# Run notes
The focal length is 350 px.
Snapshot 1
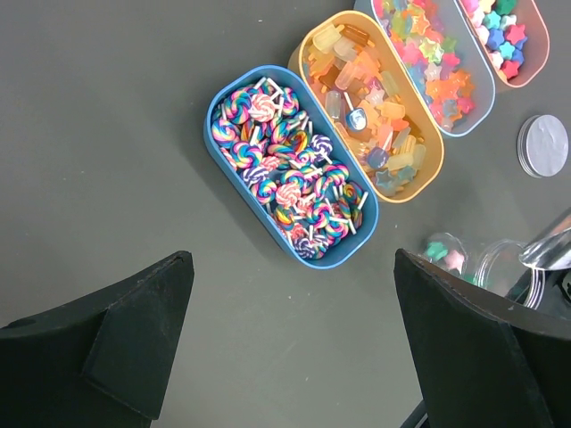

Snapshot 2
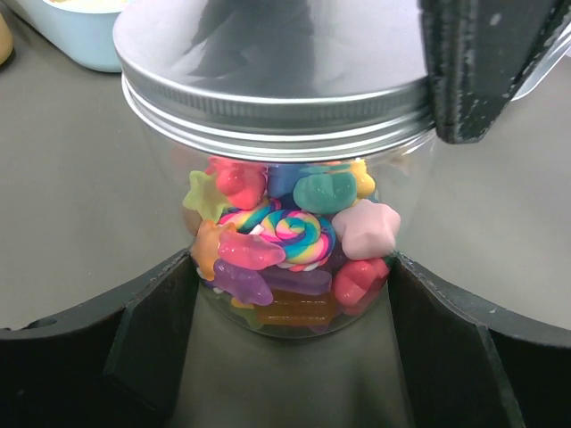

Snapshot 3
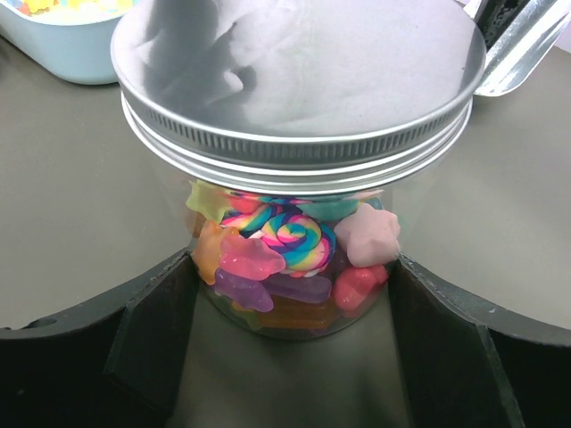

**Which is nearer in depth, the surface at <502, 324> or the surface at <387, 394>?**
The closer one is the surface at <502, 324>.

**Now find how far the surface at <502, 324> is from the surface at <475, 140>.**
It's about 14.3 centimeters.

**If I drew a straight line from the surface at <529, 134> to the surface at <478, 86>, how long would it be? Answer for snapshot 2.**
It comes to 17.4 centimeters.

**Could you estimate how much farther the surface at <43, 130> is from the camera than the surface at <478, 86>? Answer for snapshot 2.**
The surface at <43, 130> is farther by 13.1 centimeters.

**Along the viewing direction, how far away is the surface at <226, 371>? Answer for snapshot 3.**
I'd say 12.8 centimeters.

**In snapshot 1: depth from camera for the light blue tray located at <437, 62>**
That's 39.6 centimeters.

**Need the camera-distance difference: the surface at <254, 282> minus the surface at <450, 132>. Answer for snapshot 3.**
My estimate is 3.0 centimeters.

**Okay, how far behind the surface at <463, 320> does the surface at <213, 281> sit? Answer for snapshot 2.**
Around 3.6 centimeters, I think.

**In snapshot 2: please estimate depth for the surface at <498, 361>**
Approximately 6.6 centimeters.

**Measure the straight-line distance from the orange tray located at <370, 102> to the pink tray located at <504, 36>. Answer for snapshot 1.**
Around 21.8 centimeters.

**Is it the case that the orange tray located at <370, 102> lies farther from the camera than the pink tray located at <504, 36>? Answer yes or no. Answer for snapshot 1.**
No.

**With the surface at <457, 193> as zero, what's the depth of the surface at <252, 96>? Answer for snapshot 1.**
Close to -13.2 centimeters.

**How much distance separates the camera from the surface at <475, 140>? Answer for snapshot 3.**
Approximately 18.7 centimeters.

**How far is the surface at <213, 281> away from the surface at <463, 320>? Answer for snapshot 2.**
Estimated: 7.4 centimeters.

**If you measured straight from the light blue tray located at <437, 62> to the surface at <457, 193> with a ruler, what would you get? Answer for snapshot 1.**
It comes to 15.8 centimeters.

